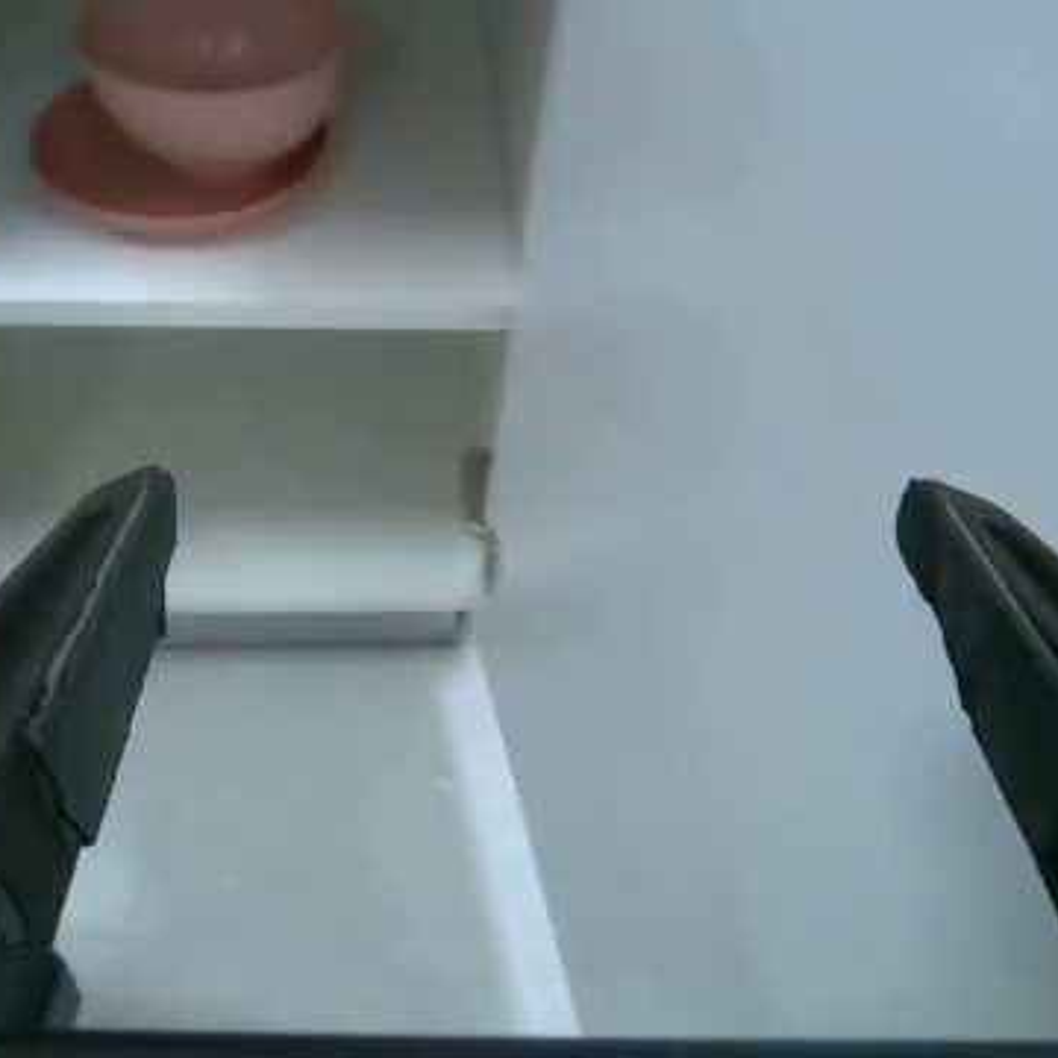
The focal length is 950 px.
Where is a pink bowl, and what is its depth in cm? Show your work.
Pixel: (213, 69)
Endpoints: (95, 89), (333, 89)
Size in the image = 333 - 95 = 238 px
Real size ≈ 12.5 cm
Distance = focal length · real size / size in the image = 950 · 12.5 / 238 = 49.9 cm
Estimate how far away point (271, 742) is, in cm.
76.7
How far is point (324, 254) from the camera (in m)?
0.514
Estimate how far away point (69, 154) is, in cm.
53.5
